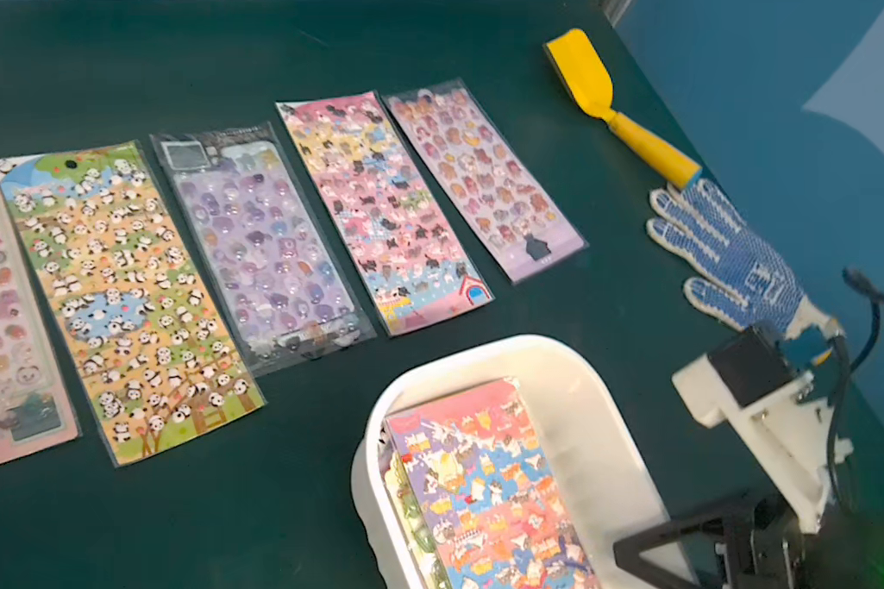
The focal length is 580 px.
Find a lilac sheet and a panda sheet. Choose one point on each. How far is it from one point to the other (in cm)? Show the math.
Lilac sheet: pixel (485, 176), depth: about 52.2 cm
Panda sheet: pixel (128, 303), depth: about 37.7 cm
Offset across the image: about 28.7 cm
Depth offset = 52.2 - 37.7 = 14.5 cm
Total distance = sqrt(offset across the image^2 + depth offset^2) = sqrt(28.7^2 + 14.5^2) = 32.2 cm
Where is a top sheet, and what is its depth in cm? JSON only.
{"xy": [530, 570], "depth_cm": 34.9}
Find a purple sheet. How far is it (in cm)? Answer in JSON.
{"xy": [261, 238], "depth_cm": 42.5}
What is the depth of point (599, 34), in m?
0.669
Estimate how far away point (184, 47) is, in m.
0.471
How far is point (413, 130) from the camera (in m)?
0.513
